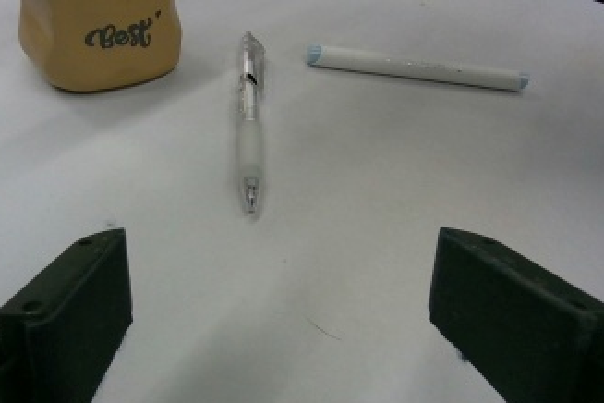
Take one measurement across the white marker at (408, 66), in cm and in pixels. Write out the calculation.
True size ≈ 14.8 cm
Edge pixels: (308, 54), (527, 82)
Size in the image = √((527 - 308)² + (82 - 54)²) = 221 px
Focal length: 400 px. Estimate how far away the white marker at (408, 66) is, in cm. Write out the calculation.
Distance = focal length × true size / size in the image = 400 × 14.8 / 221 = 26.8 cm
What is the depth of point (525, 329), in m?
0.072
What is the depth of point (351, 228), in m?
0.180
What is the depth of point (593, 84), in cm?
29.1
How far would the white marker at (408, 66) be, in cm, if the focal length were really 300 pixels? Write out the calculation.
Distance = focal length × true size / size in the image = 300 × 14.8 / 221 = 20.1 cm
